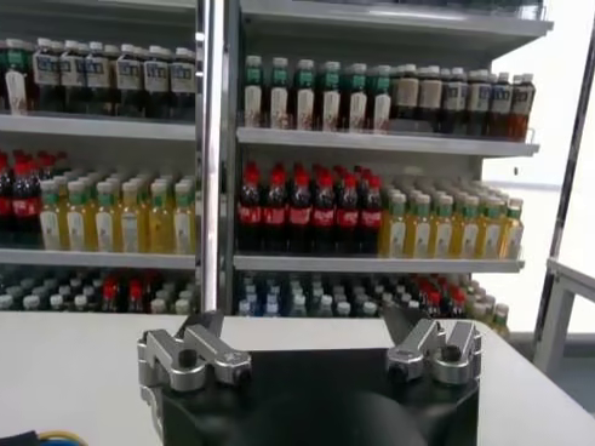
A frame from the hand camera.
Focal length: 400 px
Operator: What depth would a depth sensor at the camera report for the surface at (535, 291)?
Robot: 74.7 inches
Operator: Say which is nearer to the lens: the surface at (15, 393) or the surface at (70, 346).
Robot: The surface at (15, 393)
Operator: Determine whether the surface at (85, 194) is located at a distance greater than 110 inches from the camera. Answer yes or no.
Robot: No
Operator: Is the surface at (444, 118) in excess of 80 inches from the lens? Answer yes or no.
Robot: No
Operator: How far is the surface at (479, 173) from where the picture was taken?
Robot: 60.7 inches
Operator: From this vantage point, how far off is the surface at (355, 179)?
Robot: 47.3 inches
